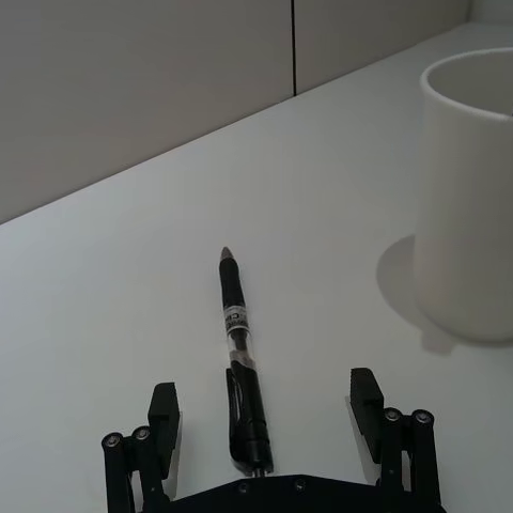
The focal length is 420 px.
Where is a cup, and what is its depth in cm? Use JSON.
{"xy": [500, 241], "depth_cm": 16.3}
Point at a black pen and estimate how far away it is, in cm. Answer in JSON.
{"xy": [249, 438], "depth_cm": 16.9}
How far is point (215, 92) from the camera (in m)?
0.417
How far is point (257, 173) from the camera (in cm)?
36.1
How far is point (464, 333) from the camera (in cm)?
20.8
